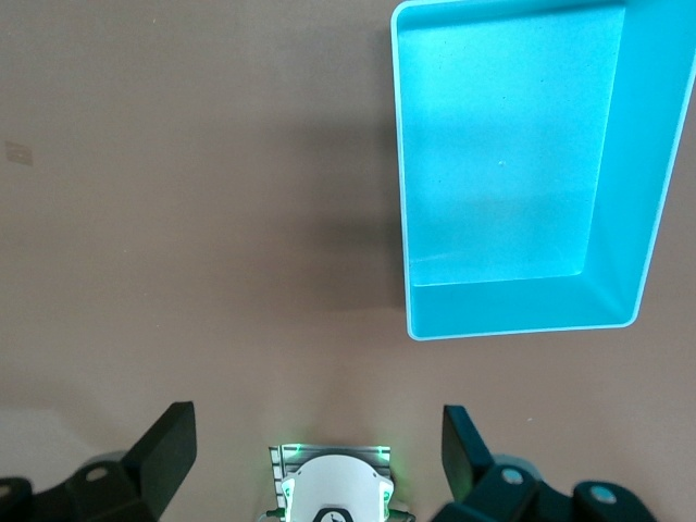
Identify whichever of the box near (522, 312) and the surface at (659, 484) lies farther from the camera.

surface at (659, 484)

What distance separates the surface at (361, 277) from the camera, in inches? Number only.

21.1

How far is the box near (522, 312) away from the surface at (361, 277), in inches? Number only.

7.6

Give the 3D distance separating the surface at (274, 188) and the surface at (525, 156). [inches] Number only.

11.3

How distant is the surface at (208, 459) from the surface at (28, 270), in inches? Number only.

15.4

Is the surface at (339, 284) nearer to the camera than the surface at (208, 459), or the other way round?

surface at (339, 284)

